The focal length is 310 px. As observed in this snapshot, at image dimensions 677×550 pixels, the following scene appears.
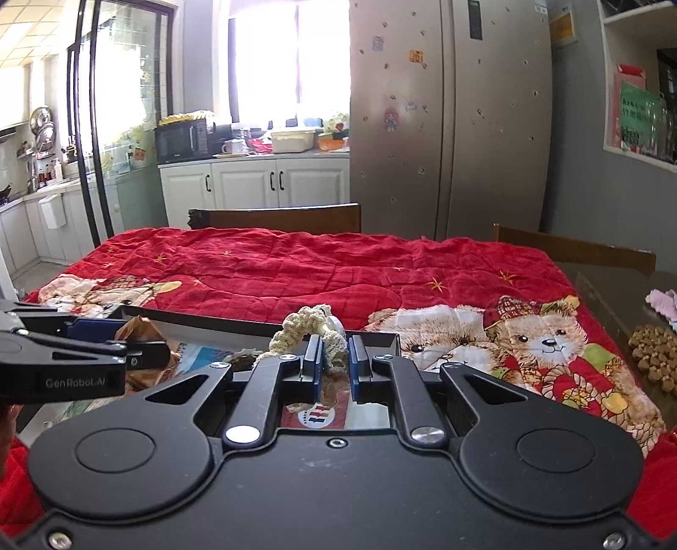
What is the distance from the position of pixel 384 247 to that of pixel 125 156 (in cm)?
201.4

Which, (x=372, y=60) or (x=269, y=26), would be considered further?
(x=269, y=26)

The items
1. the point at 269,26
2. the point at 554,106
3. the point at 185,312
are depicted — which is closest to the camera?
the point at 185,312

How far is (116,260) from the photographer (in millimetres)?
509

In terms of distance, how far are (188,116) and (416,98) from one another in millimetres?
1449

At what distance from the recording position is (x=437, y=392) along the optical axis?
0.08 meters

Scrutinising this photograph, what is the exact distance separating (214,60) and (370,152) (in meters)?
1.55

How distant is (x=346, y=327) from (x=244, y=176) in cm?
166.0

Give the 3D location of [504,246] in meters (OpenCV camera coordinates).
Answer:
(0.308, -0.036, 0.522)

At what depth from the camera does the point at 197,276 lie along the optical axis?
1.506 ft

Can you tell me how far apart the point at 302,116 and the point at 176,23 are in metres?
1.36

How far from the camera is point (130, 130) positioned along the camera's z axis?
66.44 inches

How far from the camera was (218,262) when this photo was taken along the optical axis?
1.595 feet

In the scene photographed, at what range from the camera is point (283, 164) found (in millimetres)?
1720

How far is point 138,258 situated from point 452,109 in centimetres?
122.5

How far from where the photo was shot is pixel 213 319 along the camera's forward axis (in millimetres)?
299

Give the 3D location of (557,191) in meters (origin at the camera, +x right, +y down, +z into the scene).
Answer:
(0.997, -0.339, 1.139)

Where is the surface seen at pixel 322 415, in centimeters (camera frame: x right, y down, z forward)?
(-1.1, 11.9, 23.2)

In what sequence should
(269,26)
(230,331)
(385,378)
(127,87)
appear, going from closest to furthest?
(385,378)
(230,331)
(127,87)
(269,26)

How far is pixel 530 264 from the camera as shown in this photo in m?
0.46

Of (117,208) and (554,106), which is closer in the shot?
(554,106)

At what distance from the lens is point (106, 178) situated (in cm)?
153.5

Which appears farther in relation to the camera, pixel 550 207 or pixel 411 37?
pixel 550 207
